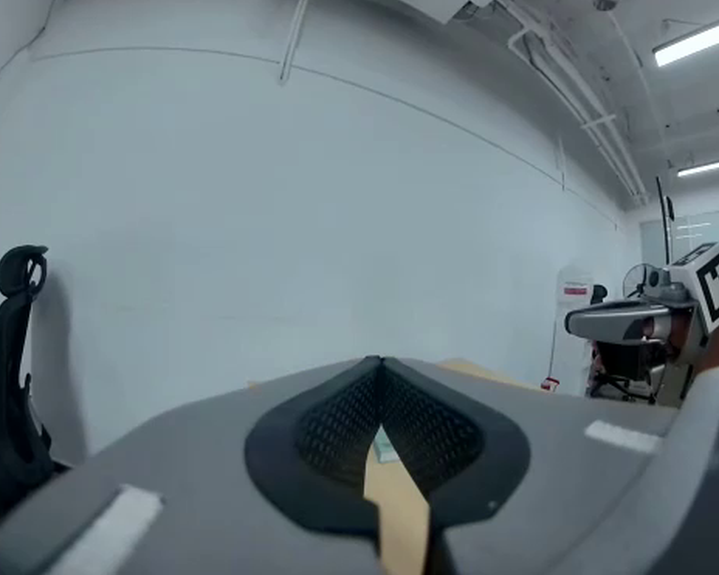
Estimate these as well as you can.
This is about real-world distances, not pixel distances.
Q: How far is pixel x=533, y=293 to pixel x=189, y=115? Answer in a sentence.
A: My estimate is 2.253 m.
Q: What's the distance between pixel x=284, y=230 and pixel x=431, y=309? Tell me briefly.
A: Around 0.769 m.
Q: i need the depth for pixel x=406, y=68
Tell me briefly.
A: Looks like 0.987 m.
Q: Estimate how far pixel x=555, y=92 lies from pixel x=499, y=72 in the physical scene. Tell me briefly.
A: 0.526 m
